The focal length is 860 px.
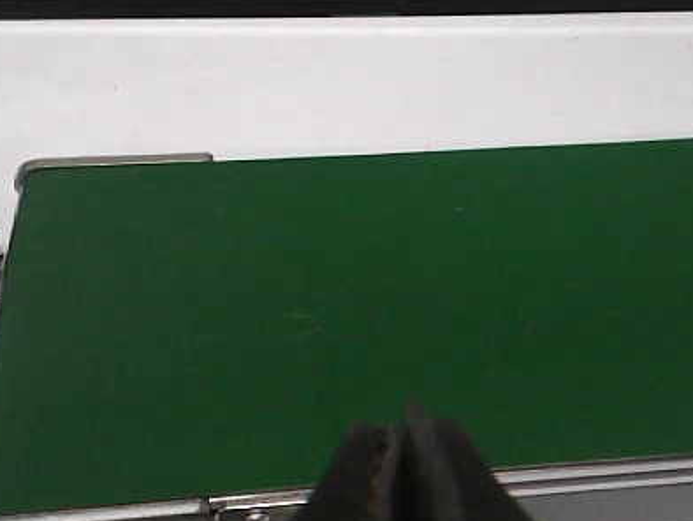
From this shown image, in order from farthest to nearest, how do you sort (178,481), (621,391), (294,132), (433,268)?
(294,132), (433,268), (621,391), (178,481)

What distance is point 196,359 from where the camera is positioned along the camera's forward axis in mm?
313

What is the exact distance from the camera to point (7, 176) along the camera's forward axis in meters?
0.457

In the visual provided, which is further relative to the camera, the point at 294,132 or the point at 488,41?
the point at 488,41

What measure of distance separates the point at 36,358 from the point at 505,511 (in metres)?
0.258

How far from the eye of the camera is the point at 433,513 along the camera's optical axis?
0.306 feet

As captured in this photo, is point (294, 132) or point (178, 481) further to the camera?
point (294, 132)

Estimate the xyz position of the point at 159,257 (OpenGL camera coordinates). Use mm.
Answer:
(-73, 1, -341)

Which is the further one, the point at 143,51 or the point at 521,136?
the point at 143,51

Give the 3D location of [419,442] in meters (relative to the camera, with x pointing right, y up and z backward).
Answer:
(0.010, -0.024, -0.111)

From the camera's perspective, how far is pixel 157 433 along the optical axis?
11.60 inches

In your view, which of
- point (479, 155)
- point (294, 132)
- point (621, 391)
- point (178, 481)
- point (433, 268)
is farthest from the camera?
point (294, 132)

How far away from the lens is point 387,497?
0.315ft

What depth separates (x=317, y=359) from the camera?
313mm

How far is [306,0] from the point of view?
54.1 cm

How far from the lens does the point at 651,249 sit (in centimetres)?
34.5

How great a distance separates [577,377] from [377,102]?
0.238 meters

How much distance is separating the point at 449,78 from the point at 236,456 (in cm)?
29.5

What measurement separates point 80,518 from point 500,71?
352mm

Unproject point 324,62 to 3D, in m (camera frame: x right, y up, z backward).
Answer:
(-0.013, 0.117, -0.514)

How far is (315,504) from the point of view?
9.3 cm

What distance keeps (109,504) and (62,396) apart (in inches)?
1.79

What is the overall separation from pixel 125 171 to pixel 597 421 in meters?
0.214
